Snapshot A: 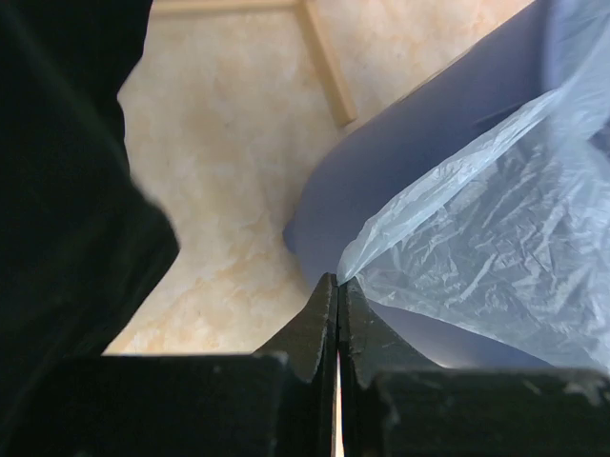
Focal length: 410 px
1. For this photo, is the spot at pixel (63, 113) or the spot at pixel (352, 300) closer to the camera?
spot at pixel (352, 300)
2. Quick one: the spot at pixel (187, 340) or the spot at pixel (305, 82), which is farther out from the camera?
spot at pixel (305, 82)
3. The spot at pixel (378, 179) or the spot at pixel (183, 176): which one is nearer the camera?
spot at pixel (378, 179)
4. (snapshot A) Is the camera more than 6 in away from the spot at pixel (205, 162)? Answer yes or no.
yes
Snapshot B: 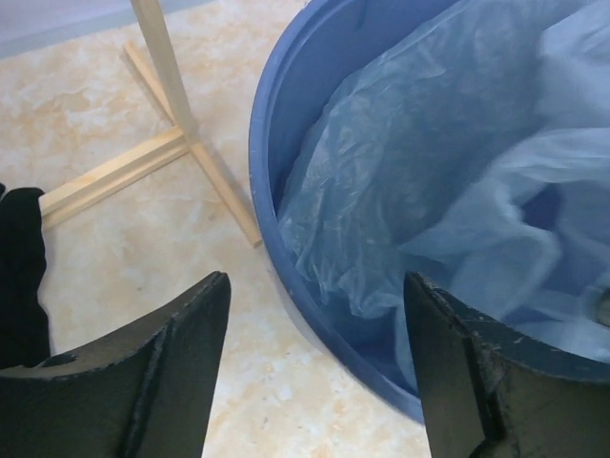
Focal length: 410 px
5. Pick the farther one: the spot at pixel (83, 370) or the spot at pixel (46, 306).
spot at pixel (46, 306)
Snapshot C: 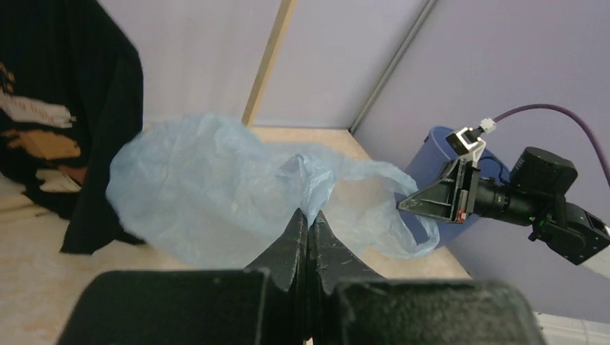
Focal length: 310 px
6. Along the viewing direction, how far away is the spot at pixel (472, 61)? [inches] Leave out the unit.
34.4
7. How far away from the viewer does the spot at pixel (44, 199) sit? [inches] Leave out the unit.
19.5
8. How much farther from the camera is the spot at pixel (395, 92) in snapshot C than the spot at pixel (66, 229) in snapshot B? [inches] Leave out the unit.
26.2
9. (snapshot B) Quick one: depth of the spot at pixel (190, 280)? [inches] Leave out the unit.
16.5
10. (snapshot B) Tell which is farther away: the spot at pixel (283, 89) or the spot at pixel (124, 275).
spot at pixel (124, 275)
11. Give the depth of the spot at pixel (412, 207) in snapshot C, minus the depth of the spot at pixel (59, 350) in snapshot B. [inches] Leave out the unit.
3.7
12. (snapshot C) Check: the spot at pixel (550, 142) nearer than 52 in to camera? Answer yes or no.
yes
